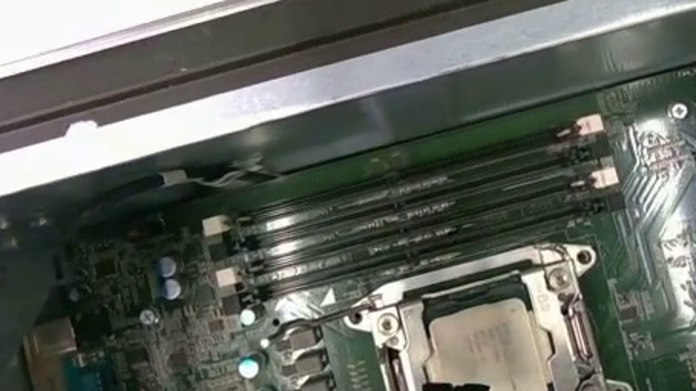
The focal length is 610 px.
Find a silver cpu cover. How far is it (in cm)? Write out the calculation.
Position in the image: (499, 322)
Opposite edges: (385, 384), (590, 330)
Span in the image = √((590 - 385)² + (384 - 330)²) = 212 px
Actual span ≈ 8.2 cm
Distance = focal length × actual span / span in the image = 610 × 8.2 / 212 = 23.6 cm
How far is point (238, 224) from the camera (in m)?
0.237
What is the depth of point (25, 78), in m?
0.099
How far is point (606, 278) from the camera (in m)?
0.242
